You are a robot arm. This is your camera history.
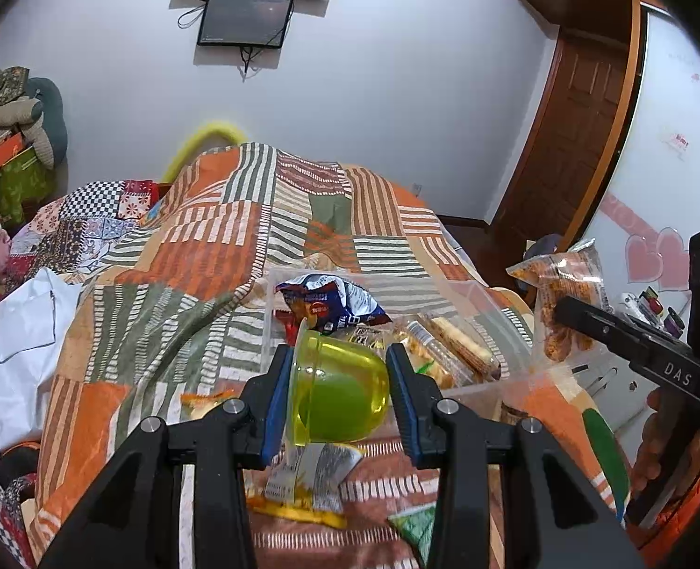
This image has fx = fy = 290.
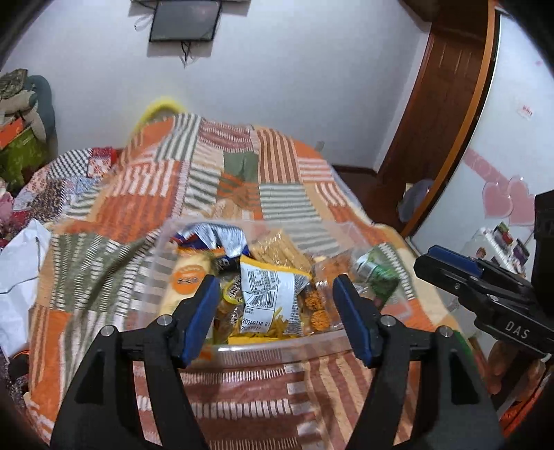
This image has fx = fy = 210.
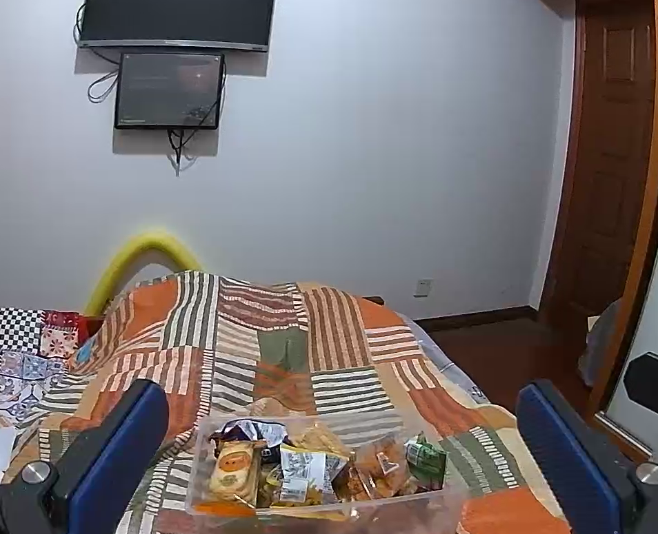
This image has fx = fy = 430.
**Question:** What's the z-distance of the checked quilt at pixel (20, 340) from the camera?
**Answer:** 85.5 cm

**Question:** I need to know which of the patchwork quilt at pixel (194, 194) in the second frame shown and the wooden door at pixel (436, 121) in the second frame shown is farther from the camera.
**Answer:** the wooden door

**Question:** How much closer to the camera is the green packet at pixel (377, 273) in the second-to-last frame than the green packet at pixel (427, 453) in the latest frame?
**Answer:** 17.6 cm

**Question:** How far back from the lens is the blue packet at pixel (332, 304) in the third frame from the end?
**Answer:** 24.4 cm

